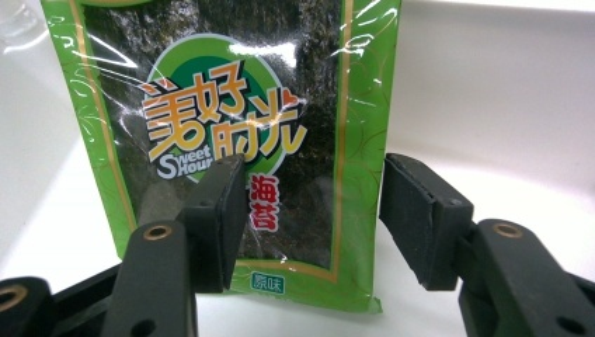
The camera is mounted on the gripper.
### Can you tell how far point (510, 191) is from the camera? Use inches.
5.4 inches

### Depth to the green seaweed packet seen at (232, 141), please. Use inches.
3.6 inches

### What is the depth value of point (141, 170)? Use inches.
4.4 inches

### From point (351, 80), how far is the green seaweed packet seen at (232, 141)? Use inches.
1.6 inches

### Can you estimate how far point (510, 191) is from point (141, 170)? Use inches.
6.2 inches

### Which is further into the scene, point (427, 221) or point (48, 121)?
point (48, 121)

